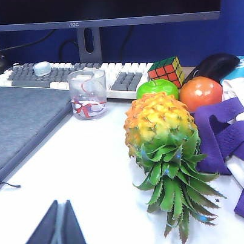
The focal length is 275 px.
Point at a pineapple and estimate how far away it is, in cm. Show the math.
Position in the image: (157, 123)
Edges: (139, 98), (192, 216)
Size in the image = √((192 − 139)² + (216 − 98)²) = 129 px
True size ≈ 16.6 cm
Depth = focal length × true size ÷ size in the image = 275 × 16.6 ÷ 129 = 35.4 cm
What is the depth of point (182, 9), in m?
0.567
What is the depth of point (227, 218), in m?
0.316
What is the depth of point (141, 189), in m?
0.344
